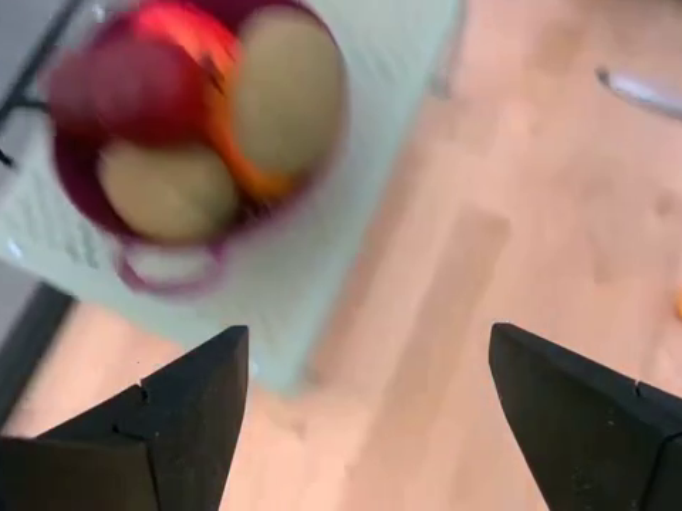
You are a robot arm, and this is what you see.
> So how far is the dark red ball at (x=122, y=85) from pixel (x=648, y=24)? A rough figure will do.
50 cm
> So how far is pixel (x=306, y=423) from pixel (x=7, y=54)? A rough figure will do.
185 cm
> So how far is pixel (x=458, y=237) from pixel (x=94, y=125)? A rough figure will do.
31 cm
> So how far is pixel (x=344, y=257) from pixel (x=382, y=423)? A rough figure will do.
19 cm
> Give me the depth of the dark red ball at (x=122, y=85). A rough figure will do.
19 cm
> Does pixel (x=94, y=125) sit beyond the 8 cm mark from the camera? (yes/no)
Yes
